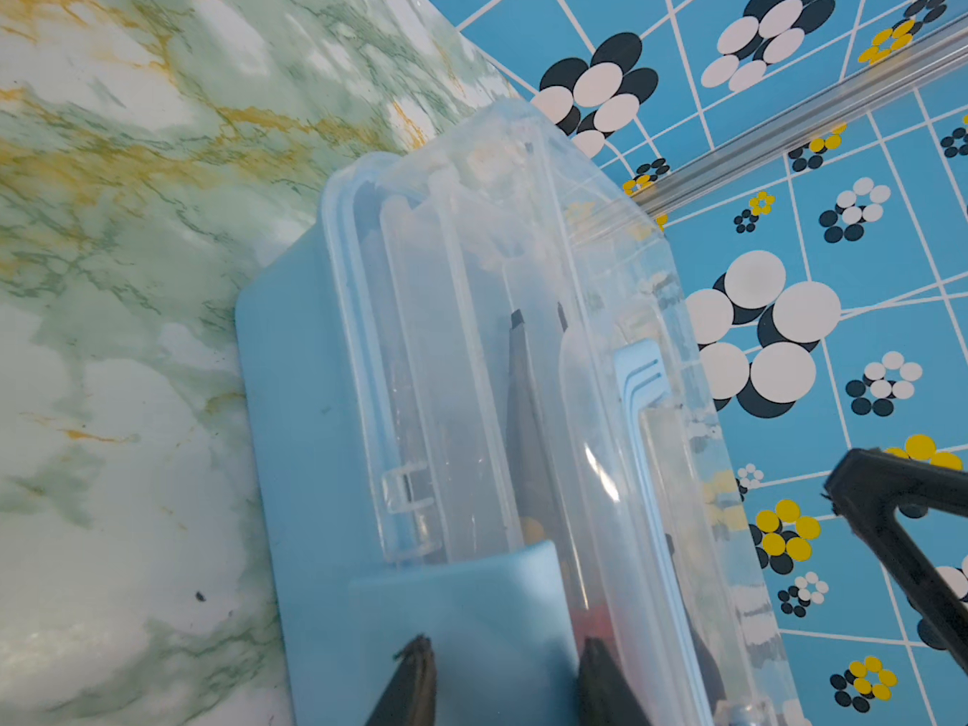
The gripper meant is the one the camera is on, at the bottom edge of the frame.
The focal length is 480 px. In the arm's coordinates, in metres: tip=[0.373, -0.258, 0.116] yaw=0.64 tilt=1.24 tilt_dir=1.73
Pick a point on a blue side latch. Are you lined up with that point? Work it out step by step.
Blue side latch: pixel (479, 607)
Going straight down, the gripper lands at: (501, 665)
Error right in the picture ≈ -0.004 m
Error up in the picture ≈ 0.009 m
Picture right, in the arm's axes = (cos(yaw), sin(yaw)) = (cos(0.64), sin(0.64)) = (0.802, 0.597)
Picture up, in the arm's axes = (-sin(yaw), cos(yaw)) = (-0.597, 0.802)
Move = error right * picture right + error up * picture up = -0.004 * (0.802, 0.597) + 0.009 * (-0.597, 0.802) = (-0.009, 0.005) m
Target = tip + move = (0.373, -0.258) + (-0.009, 0.005) = (0.364, -0.253) m
Length of the move = sqrt((-0.009)^2 + 0.005^2) = 0.010 m
Lined up (within 0.02 m)? 0.010 < 0.02, so yes
